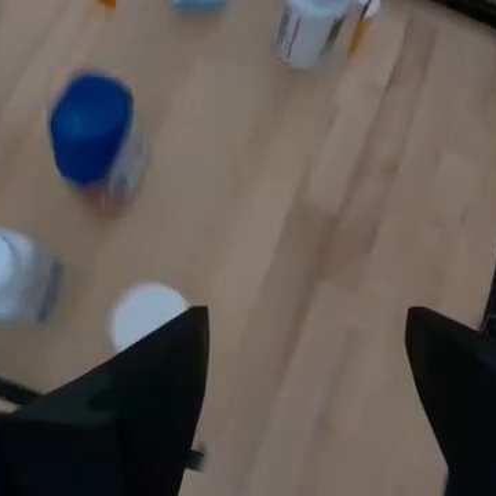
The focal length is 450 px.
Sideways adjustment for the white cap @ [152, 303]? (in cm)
left by 7.9
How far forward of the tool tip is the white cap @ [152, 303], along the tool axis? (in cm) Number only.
13.0
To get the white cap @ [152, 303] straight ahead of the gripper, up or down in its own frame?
down
